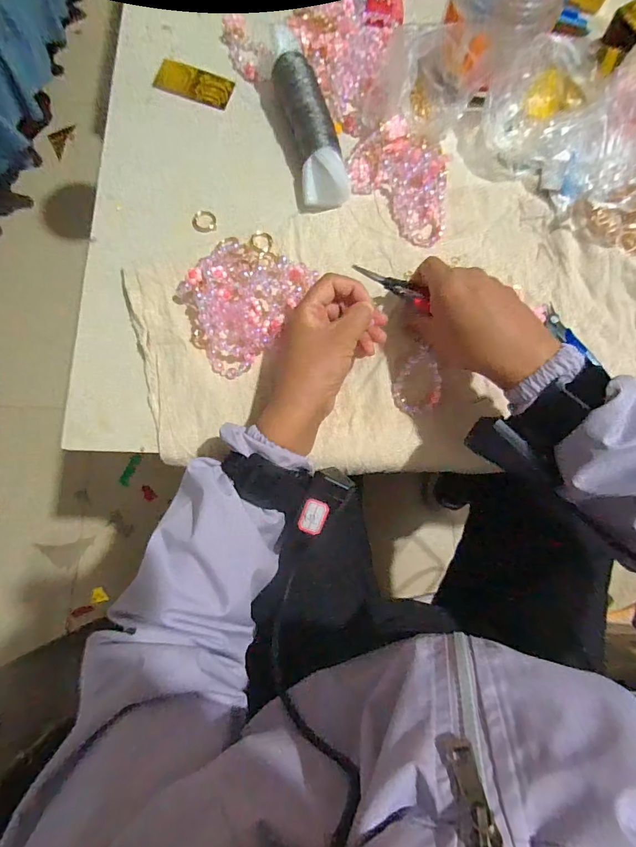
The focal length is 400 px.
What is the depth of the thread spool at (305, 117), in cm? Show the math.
Edge pixels: (282, 24), (330, 210)
Physical span ≈ 19.6 cm
Span in pixels = sqrt((330 - 282)^2 + (210 - 24)^2) = 192 px
Depth = focal length * physical span / span in pixels = 400 * 19.6 / 192 = 40.8 cm
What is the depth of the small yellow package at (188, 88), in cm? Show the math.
Edge pixels: (157, 72), (231, 97)
Physical span ≈ 8.5 cm
Span in pixels = sqrt((231 - 157)^2 + (97 - 72)^2) = 78 px
Depth = focal length * physical span / span in pixels = 400 * 8.5 / 78 = 43.6 cm
